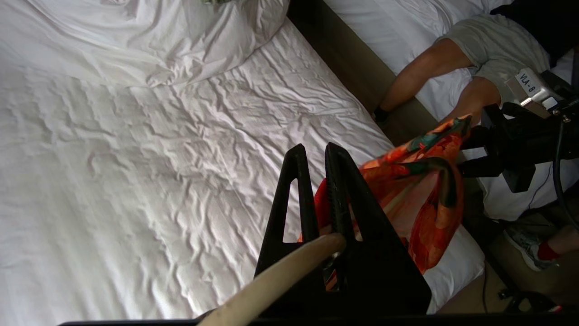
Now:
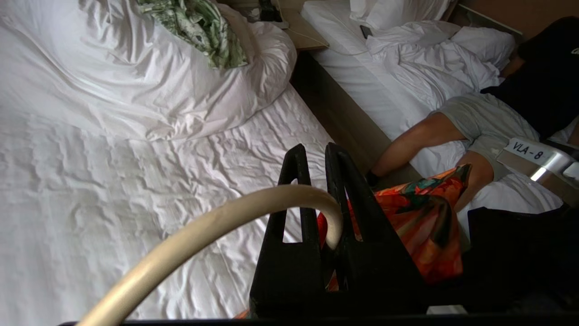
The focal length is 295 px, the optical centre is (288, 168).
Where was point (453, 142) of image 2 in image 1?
[459, 70]
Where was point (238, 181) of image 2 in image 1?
[243, 121]
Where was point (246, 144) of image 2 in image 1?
[247, 84]
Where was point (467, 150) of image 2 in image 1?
[474, 76]
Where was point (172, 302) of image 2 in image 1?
[194, 234]
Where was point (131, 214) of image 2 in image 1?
[144, 159]
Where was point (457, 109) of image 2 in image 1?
[465, 33]
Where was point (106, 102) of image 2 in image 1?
[100, 49]
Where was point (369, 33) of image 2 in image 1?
out of view
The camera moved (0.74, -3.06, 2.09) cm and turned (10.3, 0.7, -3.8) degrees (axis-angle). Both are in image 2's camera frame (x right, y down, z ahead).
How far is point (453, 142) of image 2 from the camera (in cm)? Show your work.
In image 1: (459, 70)
Lens distortion: small
Corrected for the turn = (459, 70) rotated by (-10.3, -0.7, 3.8) degrees = (452, 137)
Shift in y = 137 − 142 = -5 px, too small to triangulate
Depth by eye ≈ 140.3 cm
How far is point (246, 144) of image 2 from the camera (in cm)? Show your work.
In image 1: (247, 84)
Lens distortion: small
Corrected for the turn = (247, 84) rotated by (-10.3, -0.7, 3.8) degrees = (249, 136)
Shift in y = 136 − 144 = -8 px, too small to triangulate
Depth by eye ≈ 107.5 cm
